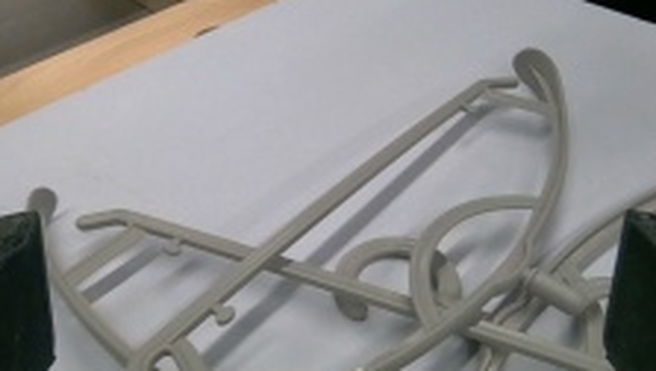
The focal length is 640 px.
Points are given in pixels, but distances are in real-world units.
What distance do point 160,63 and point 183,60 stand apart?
19mm

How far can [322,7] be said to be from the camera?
57.3 cm

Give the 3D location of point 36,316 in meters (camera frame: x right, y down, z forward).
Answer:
(-0.040, 0.018, 0.083)

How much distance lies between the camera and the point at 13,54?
1632 millimetres

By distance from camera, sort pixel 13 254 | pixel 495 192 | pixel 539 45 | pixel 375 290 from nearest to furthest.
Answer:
pixel 13 254 < pixel 375 290 < pixel 495 192 < pixel 539 45

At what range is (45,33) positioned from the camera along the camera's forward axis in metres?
1.71

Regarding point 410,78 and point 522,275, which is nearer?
point 522,275

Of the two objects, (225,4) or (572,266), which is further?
(225,4)

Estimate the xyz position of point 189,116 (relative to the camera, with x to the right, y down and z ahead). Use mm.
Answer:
(-98, -49, 444)

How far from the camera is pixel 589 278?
1.140ft

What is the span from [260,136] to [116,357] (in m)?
0.19

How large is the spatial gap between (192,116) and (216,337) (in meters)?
0.19

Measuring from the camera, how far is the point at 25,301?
3.15 inches

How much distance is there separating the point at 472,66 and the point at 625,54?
122 mm

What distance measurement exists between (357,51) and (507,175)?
171 millimetres

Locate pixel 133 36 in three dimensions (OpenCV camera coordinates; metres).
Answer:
(-0.171, -0.131, 0.550)

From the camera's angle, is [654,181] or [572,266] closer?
[572,266]

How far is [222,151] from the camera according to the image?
418 mm

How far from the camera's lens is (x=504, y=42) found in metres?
0.54

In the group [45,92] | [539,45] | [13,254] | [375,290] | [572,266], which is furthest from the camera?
[539,45]

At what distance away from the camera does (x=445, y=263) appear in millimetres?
347

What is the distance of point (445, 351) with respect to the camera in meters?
0.31

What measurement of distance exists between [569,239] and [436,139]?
10.9 centimetres
